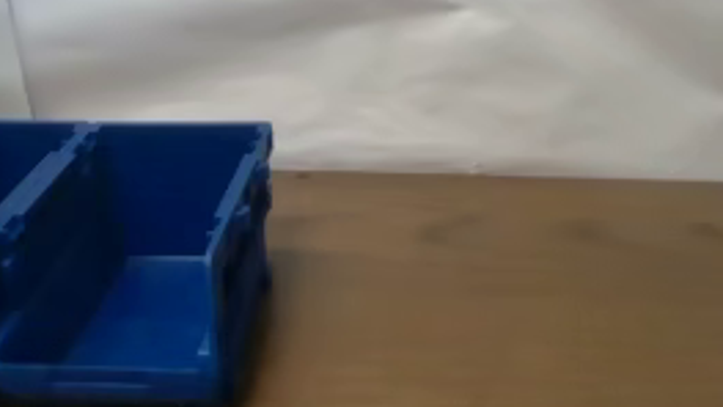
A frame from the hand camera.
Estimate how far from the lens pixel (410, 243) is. In this image, the depth of pixel (410, 243) is roughly 53.7 cm.
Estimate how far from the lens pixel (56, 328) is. In this image, the depth of pixel (56, 328) is roughly 41.2 cm.
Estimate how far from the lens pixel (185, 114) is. In this image, the depth of pixel (185, 114) is roughly 62.3 cm.
